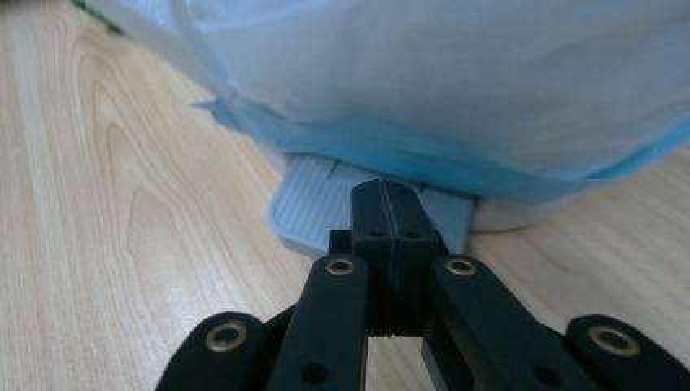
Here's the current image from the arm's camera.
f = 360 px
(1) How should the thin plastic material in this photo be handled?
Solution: It should be grasped gently and lifted slowly so that it does not tear.
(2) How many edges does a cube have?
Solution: Twelve edges
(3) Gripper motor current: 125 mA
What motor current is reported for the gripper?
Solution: The reported gripper motor current is 125 mA.
(4) Let me know the depth of the pale blue liner @ (456, 80). Answer in cm.
Solution: 6.6 centimetres
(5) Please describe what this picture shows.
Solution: A black robotic gripper is positioned in front of a grey, ridged plastic object that is partly covered by translucent white plastic with a blue edge, on a surface with a wood-grain pattern.
(6) What distance is the point at (433, 287) from the camera at (cm)?
Solution: 7.1 centimetres
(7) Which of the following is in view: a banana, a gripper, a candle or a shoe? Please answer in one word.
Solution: Gripper
(8) Need to know if the point at (462, 222) is further from the camera than the point at (117, 266).
Solution: no
